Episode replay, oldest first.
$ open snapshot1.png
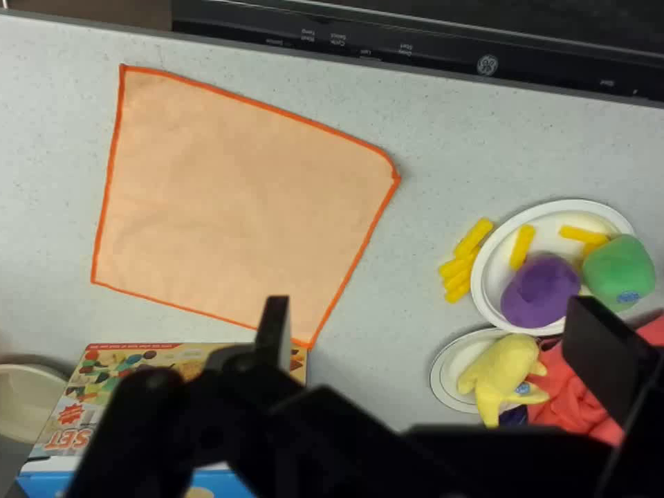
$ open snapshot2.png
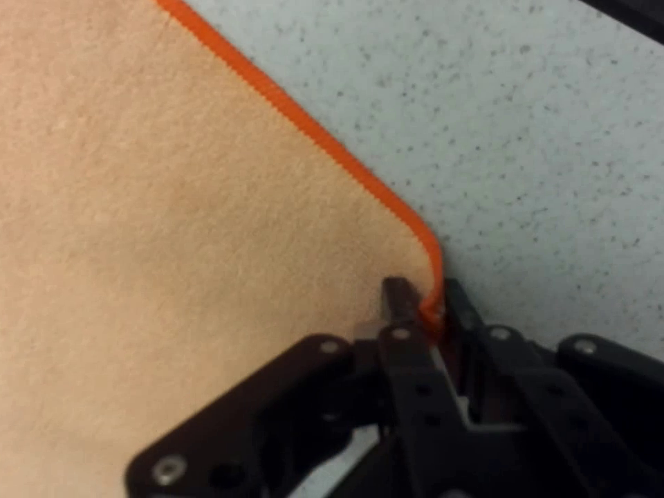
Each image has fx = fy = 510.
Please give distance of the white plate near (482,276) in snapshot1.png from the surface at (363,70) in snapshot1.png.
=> approximately 258 millimetres
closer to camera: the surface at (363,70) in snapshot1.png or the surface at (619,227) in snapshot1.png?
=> the surface at (363,70) in snapshot1.png
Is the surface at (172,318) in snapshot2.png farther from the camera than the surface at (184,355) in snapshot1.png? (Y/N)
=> N
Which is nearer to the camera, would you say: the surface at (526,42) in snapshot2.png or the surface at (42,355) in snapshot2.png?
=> the surface at (526,42) in snapshot2.png
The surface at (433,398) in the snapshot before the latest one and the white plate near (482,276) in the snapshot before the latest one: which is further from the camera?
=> the surface at (433,398) in the snapshot before the latest one
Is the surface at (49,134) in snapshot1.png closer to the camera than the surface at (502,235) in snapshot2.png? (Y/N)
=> N
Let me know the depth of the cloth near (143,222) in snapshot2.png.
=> approximately 161 millimetres
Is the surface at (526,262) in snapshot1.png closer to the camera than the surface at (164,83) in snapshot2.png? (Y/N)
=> N
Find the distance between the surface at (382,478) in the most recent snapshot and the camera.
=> approximately 84 millimetres
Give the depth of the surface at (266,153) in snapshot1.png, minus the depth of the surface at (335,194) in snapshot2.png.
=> 342 millimetres
